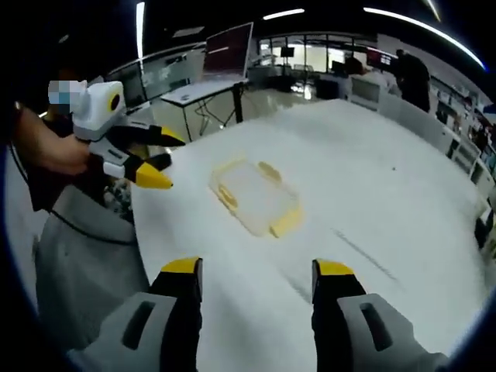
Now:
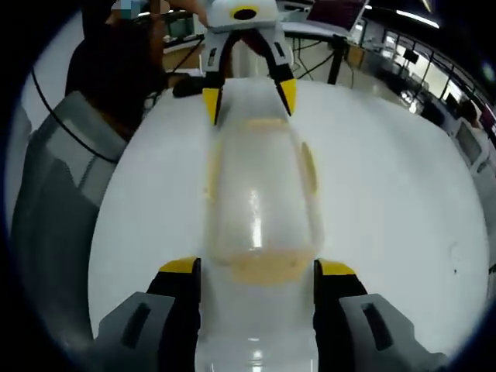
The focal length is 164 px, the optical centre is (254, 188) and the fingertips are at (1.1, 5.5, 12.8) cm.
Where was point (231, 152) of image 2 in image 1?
[226, 183]
